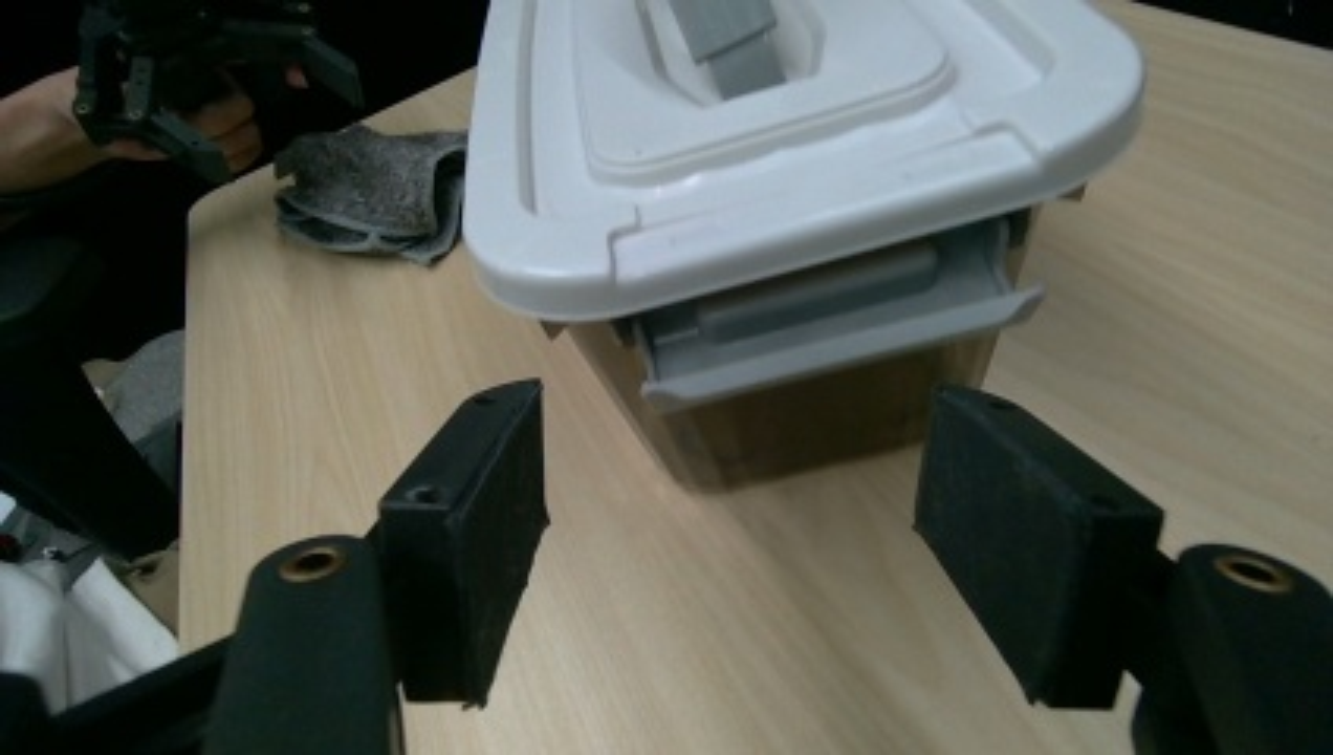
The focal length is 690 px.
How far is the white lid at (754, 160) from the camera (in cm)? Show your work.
Actual size: about 15.7 cm
Opposite edges: (470, 160), (1111, 160)
Apparent size = 1111 - 470 = 641 px
Depth = focal length * actual size / apparent size = 690 * 15.7 / 641 = 16.9 cm
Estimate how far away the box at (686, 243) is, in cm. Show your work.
Actual size: about 13.2 cm
Opposite edges: (470, 243), (1023, 243)
Apparent size = 1023 - 470 = 553 px
Depth = focal length * actual size / apparent size = 690 * 13.2 / 553 = 16.5 cm
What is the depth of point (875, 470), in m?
0.25
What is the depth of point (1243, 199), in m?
0.29
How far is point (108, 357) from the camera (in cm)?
130.0
